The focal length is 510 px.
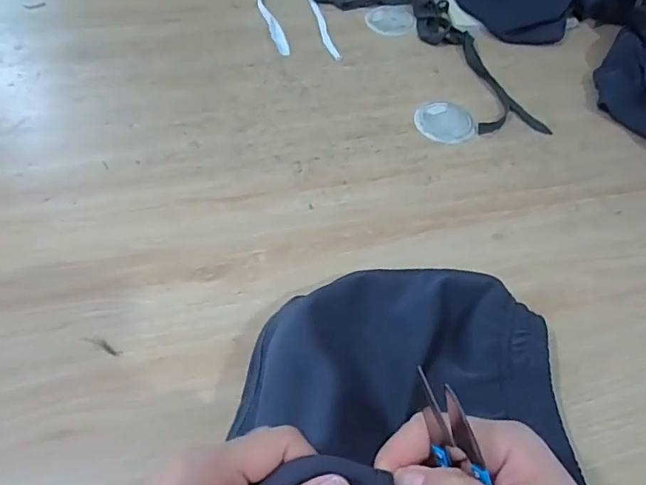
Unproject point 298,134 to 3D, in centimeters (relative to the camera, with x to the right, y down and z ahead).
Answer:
(-2.6, -11.6, 54.1)

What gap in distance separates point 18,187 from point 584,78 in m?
0.64

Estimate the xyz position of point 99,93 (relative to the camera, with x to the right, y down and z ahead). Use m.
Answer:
(-0.248, -0.166, 0.568)

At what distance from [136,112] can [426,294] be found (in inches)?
14.54

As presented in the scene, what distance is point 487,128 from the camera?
0.56 m

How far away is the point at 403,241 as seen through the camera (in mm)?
466

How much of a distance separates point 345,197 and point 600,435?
0.29 metres

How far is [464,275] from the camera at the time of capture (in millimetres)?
406

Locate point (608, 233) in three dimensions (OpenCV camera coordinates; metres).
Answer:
(0.280, -0.009, 0.489)

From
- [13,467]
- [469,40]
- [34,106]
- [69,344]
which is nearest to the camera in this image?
[13,467]

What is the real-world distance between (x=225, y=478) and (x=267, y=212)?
301 millimetres

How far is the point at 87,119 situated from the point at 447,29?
1.466 ft

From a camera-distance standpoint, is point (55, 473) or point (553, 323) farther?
point (553, 323)

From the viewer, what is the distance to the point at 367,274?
41.0 cm

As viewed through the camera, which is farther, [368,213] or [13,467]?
[368,213]

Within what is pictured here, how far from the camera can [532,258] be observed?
46.6cm

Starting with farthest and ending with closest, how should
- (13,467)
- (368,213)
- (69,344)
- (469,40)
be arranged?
(469,40) > (368,213) > (69,344) > (13,467)

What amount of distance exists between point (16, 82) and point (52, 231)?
0.23m

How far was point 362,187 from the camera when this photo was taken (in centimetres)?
50.1

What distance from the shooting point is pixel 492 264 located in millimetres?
458

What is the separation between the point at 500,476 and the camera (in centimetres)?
21.5

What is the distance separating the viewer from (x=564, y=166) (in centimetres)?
53.1

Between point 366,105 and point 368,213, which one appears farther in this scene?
point 366,105
